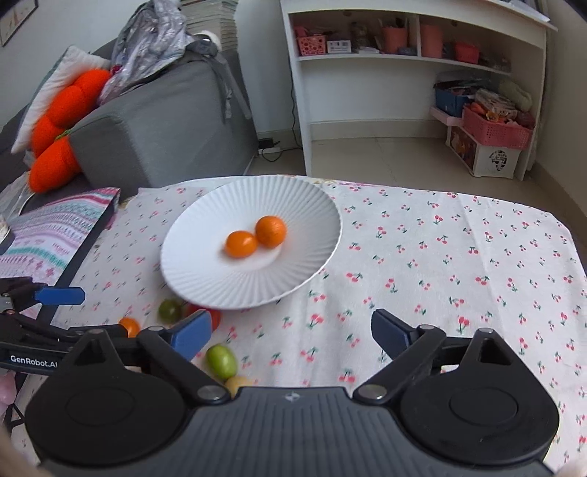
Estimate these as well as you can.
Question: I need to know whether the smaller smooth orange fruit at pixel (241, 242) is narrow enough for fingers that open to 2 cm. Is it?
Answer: No

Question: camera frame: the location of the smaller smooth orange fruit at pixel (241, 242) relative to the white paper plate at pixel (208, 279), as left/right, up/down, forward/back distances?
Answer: Right 3 cm / up 4 cm / forward 2 cm

